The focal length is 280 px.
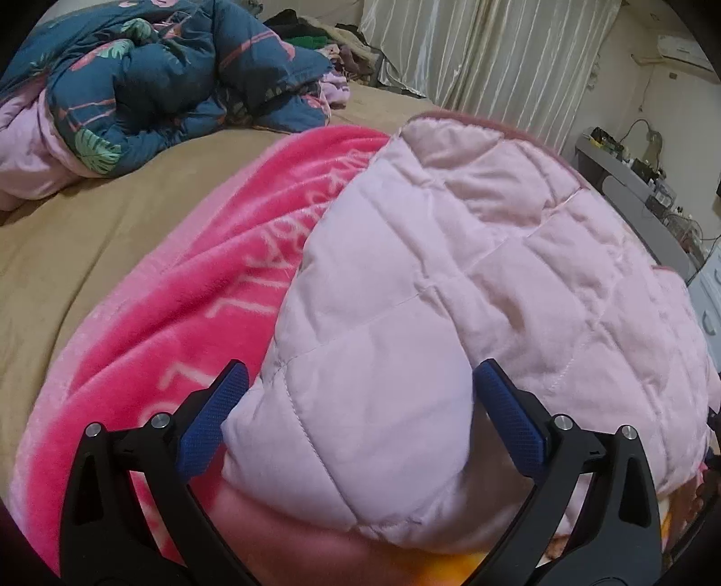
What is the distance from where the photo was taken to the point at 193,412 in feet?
0.23

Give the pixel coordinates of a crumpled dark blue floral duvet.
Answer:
[157,85]

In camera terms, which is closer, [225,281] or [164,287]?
[164,287]

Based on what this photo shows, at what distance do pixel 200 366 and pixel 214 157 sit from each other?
38.4cm

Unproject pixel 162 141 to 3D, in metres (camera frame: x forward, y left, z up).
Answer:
(0.395, 0.396, 0.292)

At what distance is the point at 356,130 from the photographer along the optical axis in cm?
44.1

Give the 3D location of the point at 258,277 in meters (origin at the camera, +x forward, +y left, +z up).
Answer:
(0.216, 0.082, 0.008)

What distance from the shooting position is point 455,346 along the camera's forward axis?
4.35 inches

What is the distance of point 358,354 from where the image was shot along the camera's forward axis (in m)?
0.11

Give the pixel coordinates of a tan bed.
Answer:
(67, 252)

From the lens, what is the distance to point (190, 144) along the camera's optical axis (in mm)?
422

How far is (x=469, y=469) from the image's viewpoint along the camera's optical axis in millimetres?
88

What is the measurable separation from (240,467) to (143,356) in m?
0.11

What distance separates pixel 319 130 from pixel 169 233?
285 millimetres

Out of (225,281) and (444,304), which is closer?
(444,304)

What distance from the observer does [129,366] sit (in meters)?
0.12

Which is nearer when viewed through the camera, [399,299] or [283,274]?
[399,299]

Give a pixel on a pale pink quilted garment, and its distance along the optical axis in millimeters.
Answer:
(473,288), 125 millimeters

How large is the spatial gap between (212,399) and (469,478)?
10.3 centimetres

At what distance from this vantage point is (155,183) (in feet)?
1.04
